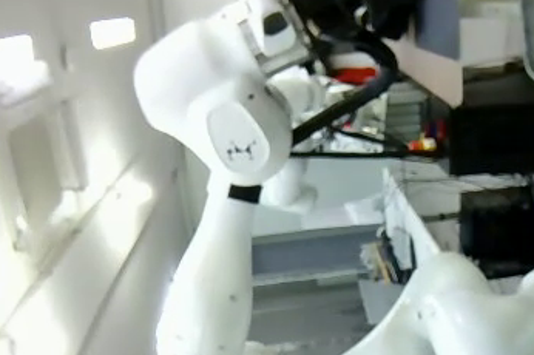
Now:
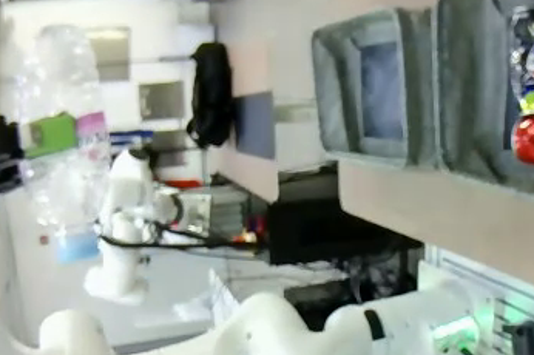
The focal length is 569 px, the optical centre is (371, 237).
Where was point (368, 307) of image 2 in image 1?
out of view
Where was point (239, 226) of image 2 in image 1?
[417, 128]
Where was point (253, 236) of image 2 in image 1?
[433, 143]
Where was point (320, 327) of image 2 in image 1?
[497, 236]
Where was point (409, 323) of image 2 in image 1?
out of view
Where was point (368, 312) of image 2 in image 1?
out of view
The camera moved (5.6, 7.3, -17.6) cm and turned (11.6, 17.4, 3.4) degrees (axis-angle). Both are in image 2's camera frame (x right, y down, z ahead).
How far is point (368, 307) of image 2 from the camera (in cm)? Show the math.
In image 1: out of view, so can't triangulate
Estimated depth ~ 94.8 cm
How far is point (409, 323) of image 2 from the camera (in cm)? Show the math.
In image 1: out of view, so can't triangulate
Estimated depth ~ 94.8 cm
